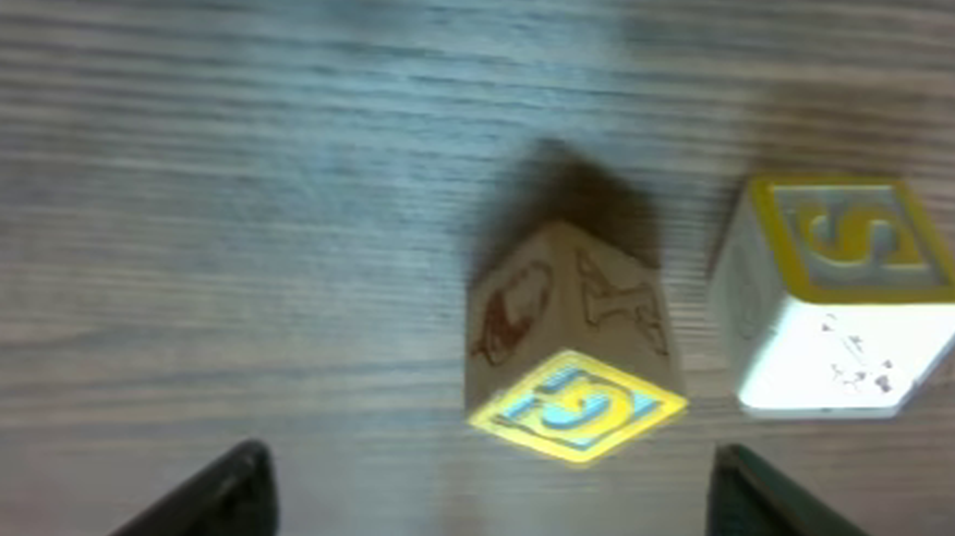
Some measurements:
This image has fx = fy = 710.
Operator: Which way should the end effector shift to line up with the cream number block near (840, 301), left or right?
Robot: right
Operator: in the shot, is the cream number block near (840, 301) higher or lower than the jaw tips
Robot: higher
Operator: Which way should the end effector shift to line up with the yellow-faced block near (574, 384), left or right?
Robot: right
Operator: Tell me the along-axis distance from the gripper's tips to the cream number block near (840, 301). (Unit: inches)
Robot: 0.8 in
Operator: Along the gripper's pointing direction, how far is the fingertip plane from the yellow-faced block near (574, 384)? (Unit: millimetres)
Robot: 26 mm
